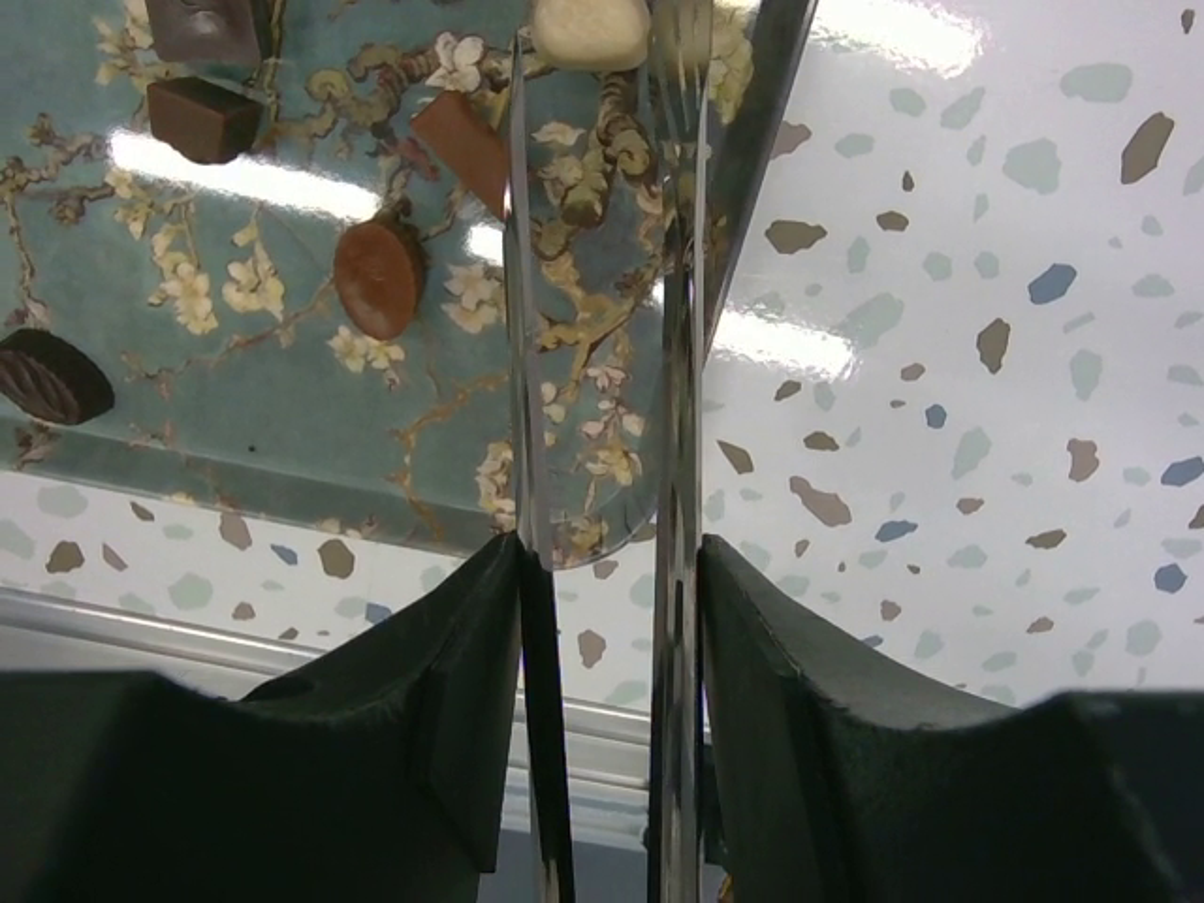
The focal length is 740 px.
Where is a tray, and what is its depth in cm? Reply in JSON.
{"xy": [181, 271], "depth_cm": 23.7}
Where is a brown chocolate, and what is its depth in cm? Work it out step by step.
Location: (51, 380)
Edge pixels: (26, 410), (76, 350)
Size in pixels = √((76 − 26)² + (410 − 350)²) = 78 px
Real size ≈ 2.6 cm
Distance = focal length × real size / size in pixels = 740 × 2.6 / 78 = 24.7 cm
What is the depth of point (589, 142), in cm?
22.0
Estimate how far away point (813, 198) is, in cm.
23.3
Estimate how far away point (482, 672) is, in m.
0.099
